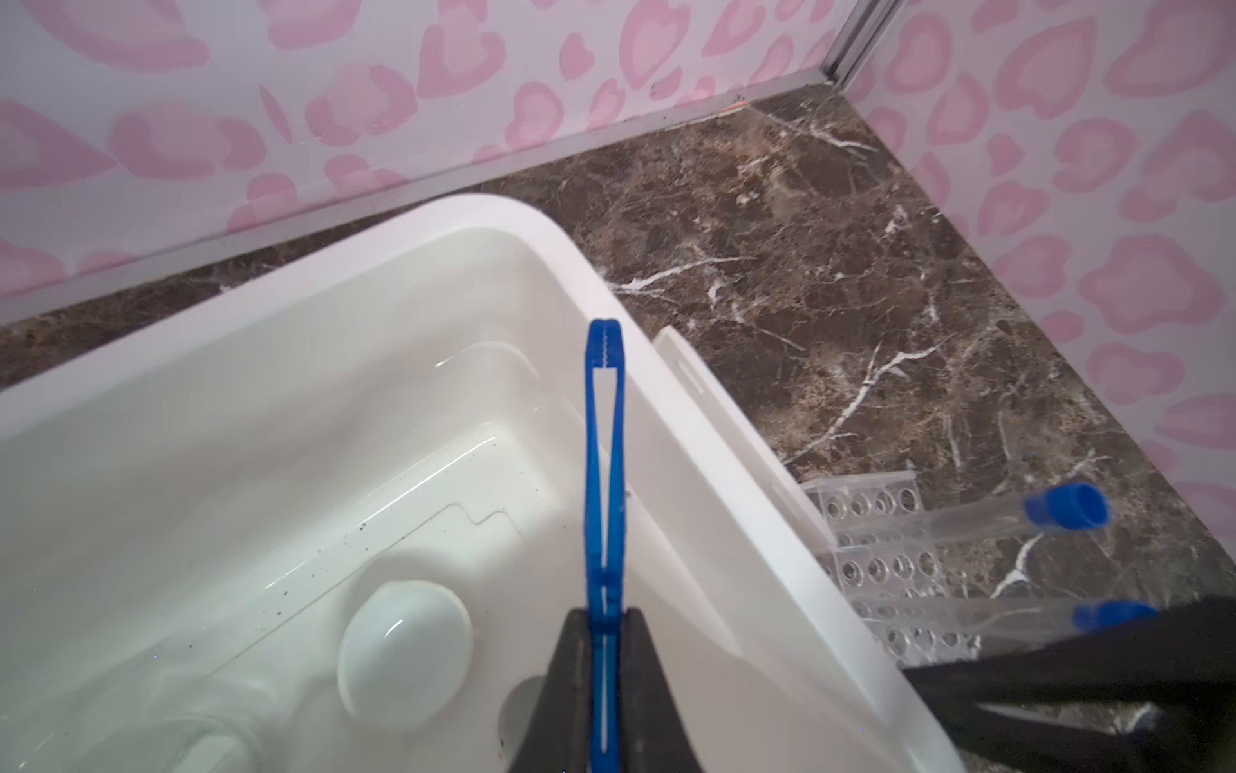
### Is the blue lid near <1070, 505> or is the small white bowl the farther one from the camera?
It would be the small white bowl.

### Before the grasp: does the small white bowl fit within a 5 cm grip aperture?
No.

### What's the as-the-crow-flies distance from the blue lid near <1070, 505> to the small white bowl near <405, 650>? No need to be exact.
About 31 cm.

